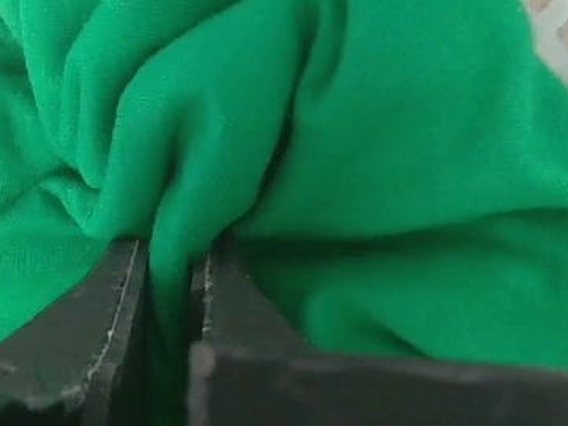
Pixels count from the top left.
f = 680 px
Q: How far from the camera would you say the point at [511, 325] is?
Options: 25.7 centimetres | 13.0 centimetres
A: 13.0 centimetres
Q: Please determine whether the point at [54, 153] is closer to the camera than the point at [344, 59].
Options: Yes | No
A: No
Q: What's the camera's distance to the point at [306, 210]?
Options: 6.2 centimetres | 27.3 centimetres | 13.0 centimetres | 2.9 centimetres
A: 13.0 centimetres
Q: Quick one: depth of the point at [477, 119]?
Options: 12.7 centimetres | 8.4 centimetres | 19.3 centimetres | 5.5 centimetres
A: 12.7 centimetres
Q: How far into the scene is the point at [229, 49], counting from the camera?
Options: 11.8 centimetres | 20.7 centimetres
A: 11.8 centimetres
